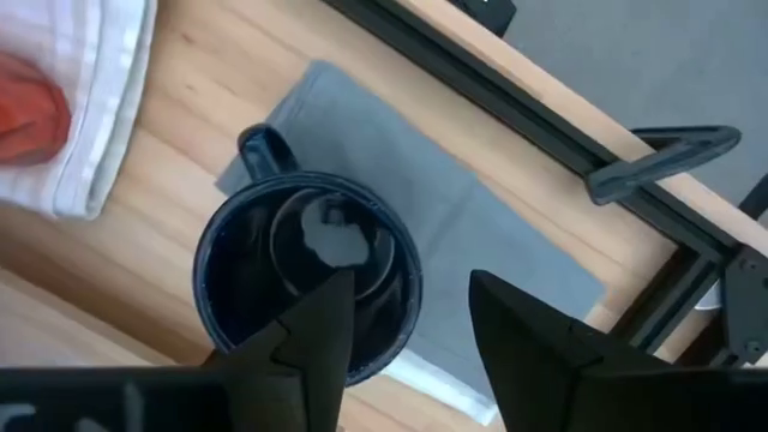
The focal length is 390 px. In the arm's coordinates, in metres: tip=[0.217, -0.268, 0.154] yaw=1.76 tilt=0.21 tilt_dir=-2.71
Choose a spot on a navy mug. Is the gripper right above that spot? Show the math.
Navy mug: at (307, 275)
Where the gripper would land: (412, 241)
Error right in the image ≈ -0.060 m
Error up in the image ≈ -0.033 m
Image right, in the arm's axes = (cos(yaw), sin(yaw)) = (cos(1.76), sin(1.76)) = (-0.188, 0.982)
Image up, in the arm's axes = (-sin(yaw), cos(yaw)) = (-0.982, -0.188)
Move = error right * image right + error up * image up = -0.060 * (-0.188, 0.982) + (-0.033) * (-0.982, -0.188) = (0.044, -0.053) m
Target = tip + move = (0.217, -0.268) + (0.044, -0.053) = (0.261, -0.321) m
Distance to move = sqrt(0.044^2 + (-0.053)^2) = 0.069 m
Lined up (within 0.02 m)? 0.069 >= 0.02, so no
